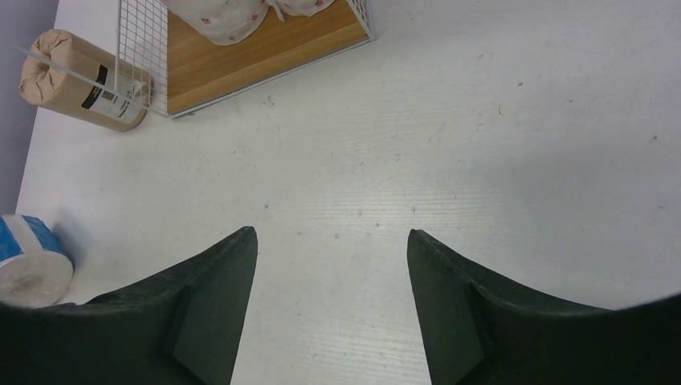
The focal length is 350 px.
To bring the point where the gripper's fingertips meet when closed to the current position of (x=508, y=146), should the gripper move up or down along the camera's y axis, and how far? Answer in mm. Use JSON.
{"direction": "up", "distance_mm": 58}

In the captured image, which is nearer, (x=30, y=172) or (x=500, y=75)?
(x=500, y=75)

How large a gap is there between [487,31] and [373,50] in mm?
114

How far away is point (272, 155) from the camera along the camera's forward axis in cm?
40.4

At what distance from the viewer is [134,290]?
0.08 m

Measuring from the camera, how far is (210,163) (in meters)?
0.44

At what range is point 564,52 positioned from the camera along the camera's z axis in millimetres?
298

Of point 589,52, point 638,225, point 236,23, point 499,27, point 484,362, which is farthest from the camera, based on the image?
point 236,23

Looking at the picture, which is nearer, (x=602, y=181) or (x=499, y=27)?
(x=602, y=181)

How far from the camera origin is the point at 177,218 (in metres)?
0.45

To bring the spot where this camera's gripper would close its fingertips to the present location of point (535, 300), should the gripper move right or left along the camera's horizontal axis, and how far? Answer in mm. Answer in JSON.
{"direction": "right", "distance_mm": 46}

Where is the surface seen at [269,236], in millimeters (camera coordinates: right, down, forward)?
(-76, 49, 386)

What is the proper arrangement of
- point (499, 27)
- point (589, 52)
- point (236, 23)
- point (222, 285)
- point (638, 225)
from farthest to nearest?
point (236, 23) > point (499, 27) > point (589, 52) > point (638, 225) > point (222, 285)

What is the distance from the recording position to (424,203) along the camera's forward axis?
32.4 centimetres

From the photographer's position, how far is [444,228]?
0.31 metres

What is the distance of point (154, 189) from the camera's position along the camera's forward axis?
47.4 cm

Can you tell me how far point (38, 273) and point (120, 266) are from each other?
0.349 ft

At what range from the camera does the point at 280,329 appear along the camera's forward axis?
0.36 m

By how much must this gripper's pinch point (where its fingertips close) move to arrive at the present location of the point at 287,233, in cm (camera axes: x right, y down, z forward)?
(-5.1, 2.6, 22.8)

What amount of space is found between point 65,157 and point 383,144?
21.56 inches

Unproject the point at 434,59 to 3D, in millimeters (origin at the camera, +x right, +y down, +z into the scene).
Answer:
(96, -132, 345)

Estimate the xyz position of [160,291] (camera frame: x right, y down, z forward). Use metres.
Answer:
(-0.040, 0.023, 0.078)

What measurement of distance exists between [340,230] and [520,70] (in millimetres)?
224

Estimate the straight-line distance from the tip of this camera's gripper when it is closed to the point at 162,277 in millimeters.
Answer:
73

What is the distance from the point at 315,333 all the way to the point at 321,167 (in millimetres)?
170

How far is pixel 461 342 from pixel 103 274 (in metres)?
0.54

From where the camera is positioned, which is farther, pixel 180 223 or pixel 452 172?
pixel 180 223
